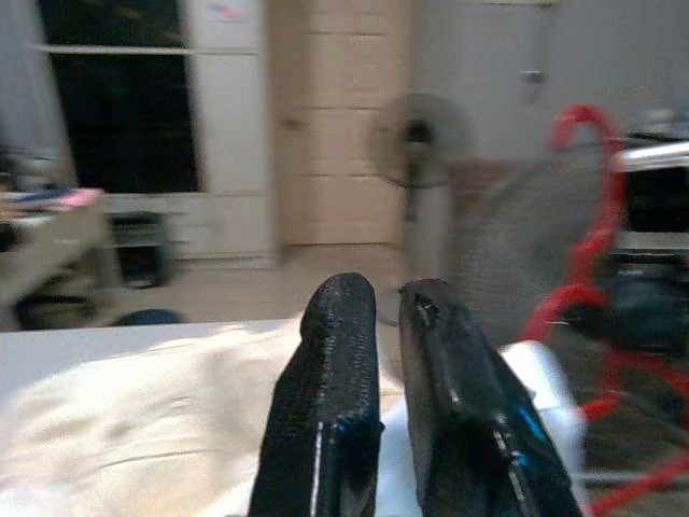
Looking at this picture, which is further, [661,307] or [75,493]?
[75,493]

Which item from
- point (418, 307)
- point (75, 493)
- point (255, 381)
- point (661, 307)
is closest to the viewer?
point (418, 307)

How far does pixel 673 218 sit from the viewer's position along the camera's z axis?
0.253 m

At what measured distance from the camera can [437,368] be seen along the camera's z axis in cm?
6.4

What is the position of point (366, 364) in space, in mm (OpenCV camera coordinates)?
(3, 16, 64)

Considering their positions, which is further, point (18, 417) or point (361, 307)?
point (18, 417)

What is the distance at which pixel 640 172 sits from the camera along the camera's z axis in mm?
255

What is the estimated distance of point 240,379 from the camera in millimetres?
384

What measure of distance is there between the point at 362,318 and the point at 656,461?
1.023 metres

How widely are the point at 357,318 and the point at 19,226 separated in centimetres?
107.3

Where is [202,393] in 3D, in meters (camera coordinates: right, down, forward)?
(-0.118, 0.111, 0.353)

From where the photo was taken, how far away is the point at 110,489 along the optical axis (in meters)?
0.295

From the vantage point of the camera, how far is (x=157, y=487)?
0.297 meters

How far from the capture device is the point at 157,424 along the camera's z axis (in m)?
0.330

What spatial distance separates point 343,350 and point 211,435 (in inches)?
12.18

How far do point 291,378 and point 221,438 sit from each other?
311 millimetres

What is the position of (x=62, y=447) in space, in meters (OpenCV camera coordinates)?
(-0.238, 0.158, 0.360)

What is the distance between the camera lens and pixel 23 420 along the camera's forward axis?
404 mm

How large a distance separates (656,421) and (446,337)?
0.968 metres

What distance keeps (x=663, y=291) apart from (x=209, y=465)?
1.014 feet

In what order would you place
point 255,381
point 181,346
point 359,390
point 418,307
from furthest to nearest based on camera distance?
point 181,346 → point 255,381 → point 418,307 → point 359,390

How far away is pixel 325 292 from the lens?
8.4cm

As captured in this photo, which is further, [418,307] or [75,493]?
[75,493]
